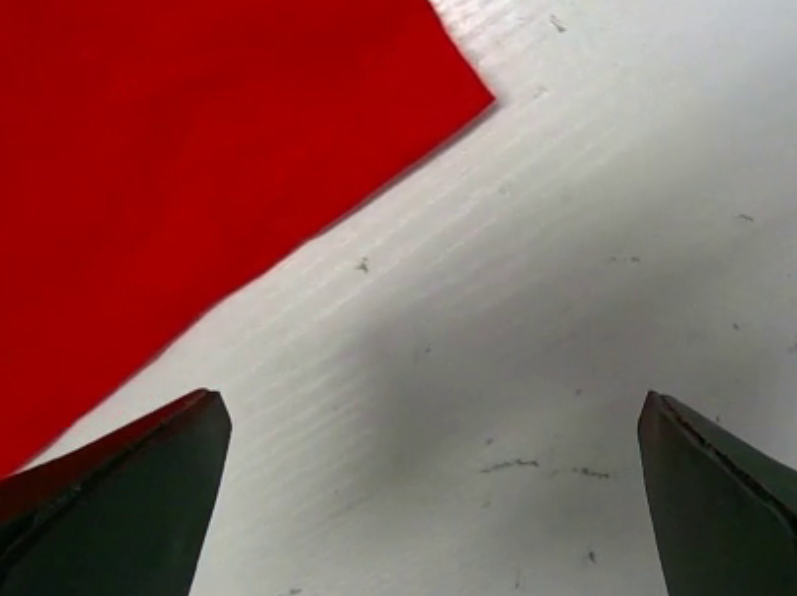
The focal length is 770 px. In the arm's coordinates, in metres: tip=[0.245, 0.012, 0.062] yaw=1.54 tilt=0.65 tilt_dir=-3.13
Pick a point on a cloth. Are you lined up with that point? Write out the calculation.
Cloth: pixel (130, 65)
Spot straight below the gripper: (448, 342)
Error right in the picture ~ -0.076 m
Error up in the picture ~ 0.070 m
Picture right, in the arm's axes = (cos(yaw), sin(yaw)) = (cos(1.54), sin(1.54)) = (0.031, 1.000)
Picture up, in the arm's axes = (-sin(yaw), cos(yaw)) = (-1.000, 0.031)
Move = error right * picture right + error up * picture up = -0.076 * (0.031, 1.000) + 0.070 * (-1.000, 0.031) = (-0.072, -0.074) m
New position = tip + move = (0.245, 0.012) + (-0.072, -0.074) = (0.173, -0.062) m
Distance to move = sqrt((-0.072)**2 + (-0.074)**2) = 0.103 m
Lined up (within 0.02 m)? 0.103 >= 0.02, so no
